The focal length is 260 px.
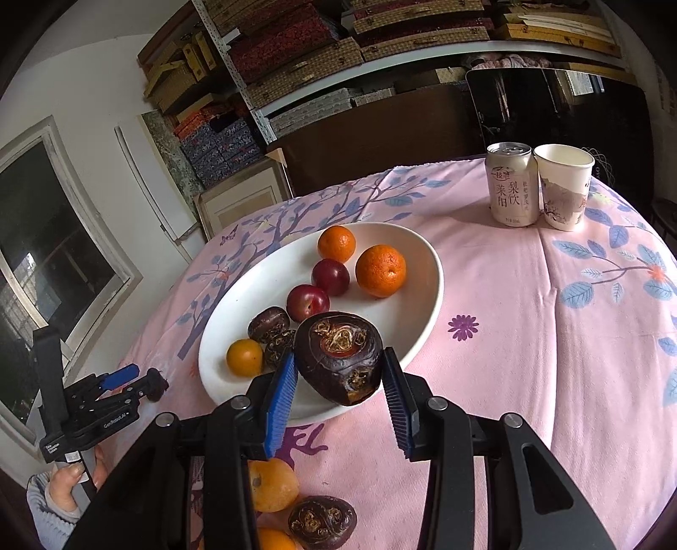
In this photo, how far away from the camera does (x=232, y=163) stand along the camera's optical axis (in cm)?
125.5

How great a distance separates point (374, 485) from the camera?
13.0 cm

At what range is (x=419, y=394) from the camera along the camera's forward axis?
0.079 metres

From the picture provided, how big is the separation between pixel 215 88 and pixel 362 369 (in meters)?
1.752

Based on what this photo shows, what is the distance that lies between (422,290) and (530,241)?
144mm

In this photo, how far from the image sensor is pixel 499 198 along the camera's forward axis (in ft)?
0.785

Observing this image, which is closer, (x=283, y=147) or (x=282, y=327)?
(x=282, y=327)

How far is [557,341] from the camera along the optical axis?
0.140m

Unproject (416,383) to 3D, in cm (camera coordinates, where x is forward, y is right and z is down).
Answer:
(8.6, 2.7, 3.4)

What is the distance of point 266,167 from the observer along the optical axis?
109.2 centimetres

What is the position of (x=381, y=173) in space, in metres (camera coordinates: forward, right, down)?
(0.512, 0.088, -0.244)

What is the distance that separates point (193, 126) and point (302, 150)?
2.524 ft

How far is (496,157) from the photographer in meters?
0.214

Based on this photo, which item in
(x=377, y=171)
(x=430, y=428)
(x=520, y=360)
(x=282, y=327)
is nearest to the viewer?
(x=430, y=428)

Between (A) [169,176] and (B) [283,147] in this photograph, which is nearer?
(B) [283,147]

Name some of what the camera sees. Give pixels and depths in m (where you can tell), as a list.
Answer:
- white plate (254, 288): 0.328 m
- smooth yellow-orange fruit (244, 358): 0.208 m
- white paper cup (563, 186)
- large water chestnut (334, 347)
- pale metal drink can (510, 186): 0.217 m

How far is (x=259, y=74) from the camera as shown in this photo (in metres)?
0.787

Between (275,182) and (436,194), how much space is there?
3.108ft
